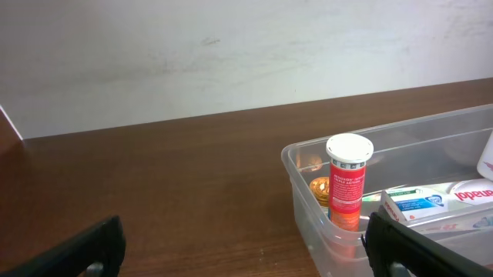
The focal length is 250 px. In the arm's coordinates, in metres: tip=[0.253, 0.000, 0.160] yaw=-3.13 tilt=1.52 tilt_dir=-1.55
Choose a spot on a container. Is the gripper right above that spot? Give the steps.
Container: at (304, 188)
Going straight down, the gripper lands: below the image
Error right in the image ≈ 0.043 m
Error up in the image ≈ 0.108 m
Image right, in the arm's axes = (cos(yaw), sin(yaw)) = (cos(-3.13), sin(-3.13)) = (-1.000, -0.012)
Image up, in the arm's axes = (-sin(yaw), cos(yaw)) = (0.012, -1.000)
Move = error right × image right + error up × image up = 0.043 × (-1.000, -0.012) + 0.108 × (0.012, -1.000) = (-0.042, -0.109) m
New position = tip + move = (0.253, 0.000) + (-0.042, -0.109) = (0.211, -0.109) m
Distance to move = √((-0.042)² + (-0.109)²) = 0.117 m
Lined up (within 0.02 m)? 0.117 ≥ 0.02, so no
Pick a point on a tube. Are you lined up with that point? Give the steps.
Tube: at (347, 181)
Going straight down, the gripper lands: below the image
Error right in the image ≈ 0.074 m
Error up in the image ≈ 0.091 m
Image right, in the arm's axes = (cos(yaw), sin(yaw)) = (cos(-3.13), sin(-3.13)) = (-1.000, -0.012)
Image up, in the arm's axes = (-sin(yaw), cos(yaw)) = (0.012, -1.000)
Move = error right × image right + error up × image up = 0.074 × (-1.000, -0.012) + 0.091 × (0.012, -1.000) = (-0.073, -0.092) m
New position = tip + move = (0.253, 0.000) + (-0.073, -0.092) = (0.180, -0.092) m
Distance to move = √((-0.073)² + (-0.092)²) = 0.117 m
Lined up (within 0.02 m)? 0.117 ≥ 0.02, so no
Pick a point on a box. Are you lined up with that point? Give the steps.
Box: at (420, 203)
Going straight down, the gripper lands: below the image
Error right in the image ≈ 0.180 m
Error up in the image ≈ 0.141 m
Image right, in the arm's axes = (cos(yaw), sin(yaw)) = (cos(-3.13), sin(-3.13)) = (-1.000, -0.012)
Image up, in the arm's axes = (-sin(yaw), cos(yaw)) = (0.012, -1.000)
Move = error right × image right + error up × image up = 0.180 × (-1.000, -0.012) + 0.141 × (0.012, -1.000) = (-0.178, -0.143) m
New position = tip + move = (0.253, 0.000) + (-0.178, -0.143) = (0.075, -0.143) m
Distance to move = √((-0.178)² + (-0.143)²) = 0.228 m
Lined up (within 0.02 m)? 0.228 ≥ 0.02, so no
